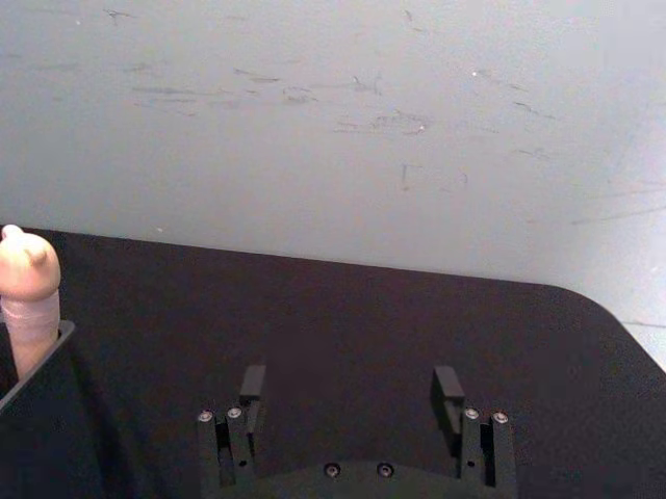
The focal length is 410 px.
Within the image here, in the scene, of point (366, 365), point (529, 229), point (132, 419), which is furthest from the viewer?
point (529, 229)

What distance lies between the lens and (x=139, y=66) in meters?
0.368

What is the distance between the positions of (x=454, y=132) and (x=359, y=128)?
0.289 feet

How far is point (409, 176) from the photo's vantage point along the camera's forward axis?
404mm

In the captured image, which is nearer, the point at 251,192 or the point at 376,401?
the point at 376,401

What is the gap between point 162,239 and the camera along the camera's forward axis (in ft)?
1.497

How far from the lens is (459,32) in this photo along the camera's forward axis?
1.115ft

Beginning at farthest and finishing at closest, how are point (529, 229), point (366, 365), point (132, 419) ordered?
point (529, 229) > point (366, 365) > point (132, 419)

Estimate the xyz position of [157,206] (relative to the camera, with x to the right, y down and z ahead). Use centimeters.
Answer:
(-18.4, -4.7, 43.6)

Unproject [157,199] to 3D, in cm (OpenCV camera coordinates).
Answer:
(-18.3, -5.4, 43.2)

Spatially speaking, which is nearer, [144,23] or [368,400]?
[368,400]

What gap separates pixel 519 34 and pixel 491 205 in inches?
6.04

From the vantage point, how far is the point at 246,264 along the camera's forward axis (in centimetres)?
42.0

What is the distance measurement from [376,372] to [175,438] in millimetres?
145

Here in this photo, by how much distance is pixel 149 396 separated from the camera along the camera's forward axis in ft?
0.903

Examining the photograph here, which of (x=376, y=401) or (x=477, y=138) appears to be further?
(x=477, y=138)

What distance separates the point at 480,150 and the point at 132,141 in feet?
1.108

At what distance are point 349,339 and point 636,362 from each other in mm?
243

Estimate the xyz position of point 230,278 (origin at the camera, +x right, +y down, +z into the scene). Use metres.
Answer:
(-0.097, 0.027, 0.397)

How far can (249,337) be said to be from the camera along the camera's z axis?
33.1cm

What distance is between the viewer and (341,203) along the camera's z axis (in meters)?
0.424

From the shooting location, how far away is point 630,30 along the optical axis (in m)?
0.329

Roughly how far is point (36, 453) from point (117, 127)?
1.107ft
